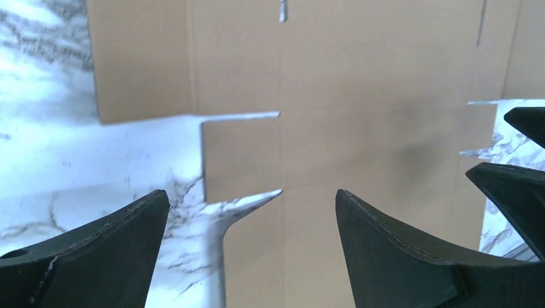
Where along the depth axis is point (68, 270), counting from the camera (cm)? 7.2 cm
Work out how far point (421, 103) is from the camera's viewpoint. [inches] 12.0 in
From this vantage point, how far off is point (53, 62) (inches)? 5.7 in
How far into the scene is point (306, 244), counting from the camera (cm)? 25.8 cm
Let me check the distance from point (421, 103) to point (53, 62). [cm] 29.9 cm
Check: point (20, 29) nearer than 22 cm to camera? Yes
